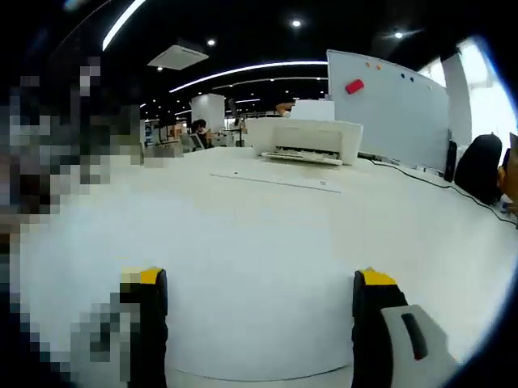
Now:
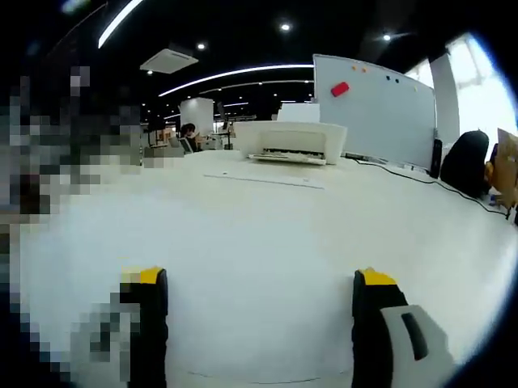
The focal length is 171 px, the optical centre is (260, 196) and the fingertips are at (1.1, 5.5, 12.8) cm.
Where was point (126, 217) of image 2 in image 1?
[127, 220]
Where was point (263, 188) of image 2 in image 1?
[276, 190]
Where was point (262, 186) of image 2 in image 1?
[275, 188]
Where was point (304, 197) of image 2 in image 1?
[316, 199]
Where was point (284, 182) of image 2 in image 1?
[296, 183]
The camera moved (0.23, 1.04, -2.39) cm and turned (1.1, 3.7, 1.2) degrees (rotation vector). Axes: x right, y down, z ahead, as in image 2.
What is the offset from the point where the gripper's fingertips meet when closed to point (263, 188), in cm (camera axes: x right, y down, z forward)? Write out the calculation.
Match in image 1: (276, 190)
Lens distortion: small
Corrected for the turn = (276, 190) rotated by (-1.1, -3.7, -1.2) degrees = (265, 193)
Parallax in y = 193 - 188 = 5 px, too small to triangulate
Depth: about 31.4 cm
Right of the camera = (x - centre x) * depth / focal length = (263 - 260) * 31.4 / 171 = 0.6 cm
Down from the camera = (y - centre y) * depth / focal length = (188 - 196) * 31.4 / 171 = -1.5 cm
From the fingertips = (right, down, depth) - fingertips = (0.6, -1.5, 31.4) - (1.1, 5.5, 12.8) = (-0.5, -7.0, 18.6) cm
Between the fingers? no
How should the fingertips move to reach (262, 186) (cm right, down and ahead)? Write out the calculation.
Match in image 1: (275, 188)
Lens distortion: small
Corrected for the turn = (275, 188) rotated by (-1.1, -3.7, -1.2) degrees = (264, 191)
Parallax in y = 191 - 186 = 5 px, too small to triangulate
Depth: about 32.6 cm
Right of the camera = (x - centre x) * depth / focal length = (262 - 260) * 32.6 / 171 = 0.4 cm
Down from the camera = (y - centre y) * depth / focal length = (186 - 196) * 32.6 / 171 = -1.9 cm
From the fingertips = (right, down, depth) - fingertips = (0.4, -1.9, 32.6) - (1.1, 5.5, 12.8) = (-0.7, -7.4, 19.8) cm
Between the fingers? no
